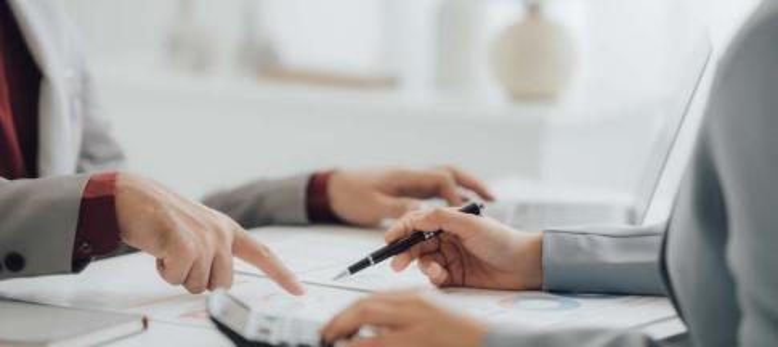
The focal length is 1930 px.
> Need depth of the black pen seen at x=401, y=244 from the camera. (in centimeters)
157.9 cm
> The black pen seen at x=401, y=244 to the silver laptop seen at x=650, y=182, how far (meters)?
0.351 m
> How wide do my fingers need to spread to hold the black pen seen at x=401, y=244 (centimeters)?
1.1 cm
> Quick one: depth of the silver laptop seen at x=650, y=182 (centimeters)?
183.3 cm
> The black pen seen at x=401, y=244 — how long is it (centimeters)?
13.6 cm
